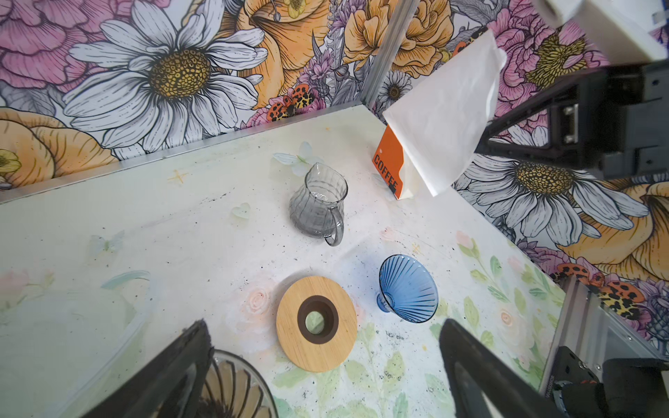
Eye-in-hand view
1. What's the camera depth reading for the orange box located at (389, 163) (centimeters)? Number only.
55.8
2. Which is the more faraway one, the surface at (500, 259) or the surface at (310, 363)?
surface at (500, 259)
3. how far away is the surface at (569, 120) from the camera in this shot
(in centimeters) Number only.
18.3
